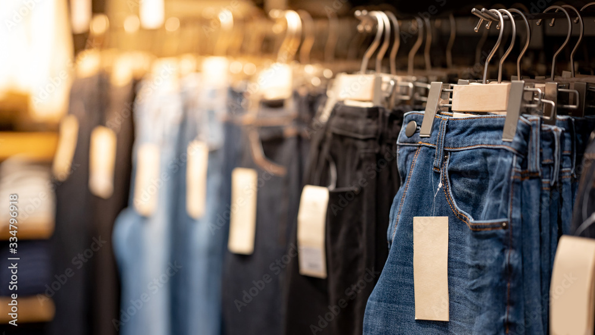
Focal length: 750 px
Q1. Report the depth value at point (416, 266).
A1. 113.4 cm or so.

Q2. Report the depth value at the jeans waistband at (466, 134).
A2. 108.5 cm or so.

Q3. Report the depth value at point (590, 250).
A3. 87.7 cm or so.

